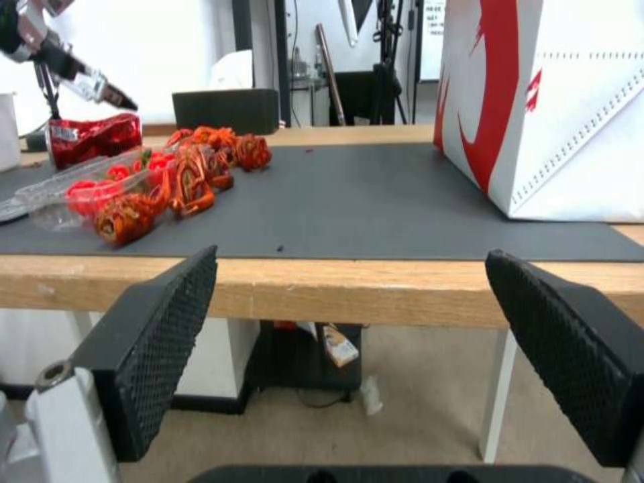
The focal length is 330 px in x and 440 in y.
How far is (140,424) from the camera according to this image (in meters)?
0.073

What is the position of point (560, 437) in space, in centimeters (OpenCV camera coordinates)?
(74.9, 45.9, 101.9)

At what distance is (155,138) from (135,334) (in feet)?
2.848

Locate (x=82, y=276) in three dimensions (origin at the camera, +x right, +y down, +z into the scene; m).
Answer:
(-0.169, 0.017, 0.226)

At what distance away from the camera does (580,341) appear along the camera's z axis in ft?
0.249

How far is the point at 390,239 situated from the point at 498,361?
2.662 feet

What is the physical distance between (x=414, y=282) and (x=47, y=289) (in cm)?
25.5

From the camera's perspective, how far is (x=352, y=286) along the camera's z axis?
0.646 feet

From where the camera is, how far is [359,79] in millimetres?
2607

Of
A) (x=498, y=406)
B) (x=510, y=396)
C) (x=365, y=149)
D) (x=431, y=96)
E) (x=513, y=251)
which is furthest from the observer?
(x=431, y=96)

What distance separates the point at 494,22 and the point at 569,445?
1129 millimetres

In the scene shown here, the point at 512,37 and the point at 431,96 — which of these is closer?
the point at 512,37

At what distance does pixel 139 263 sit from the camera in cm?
23.7

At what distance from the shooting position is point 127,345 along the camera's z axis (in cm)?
7.1

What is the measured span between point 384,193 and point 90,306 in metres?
0.268

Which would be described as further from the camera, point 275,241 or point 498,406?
point 498,406

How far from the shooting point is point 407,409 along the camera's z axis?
3.732 ft

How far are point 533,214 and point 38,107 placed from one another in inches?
47.47

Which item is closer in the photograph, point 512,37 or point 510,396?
point 512,37

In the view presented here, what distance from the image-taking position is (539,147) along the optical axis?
0.793 ft

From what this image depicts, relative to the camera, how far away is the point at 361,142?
619 mm

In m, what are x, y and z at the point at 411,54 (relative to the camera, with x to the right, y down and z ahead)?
(0.643, -1.037, 2.358)

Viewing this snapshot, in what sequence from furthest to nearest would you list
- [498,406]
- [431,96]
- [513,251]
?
[431,96], [498,406], [513,251]
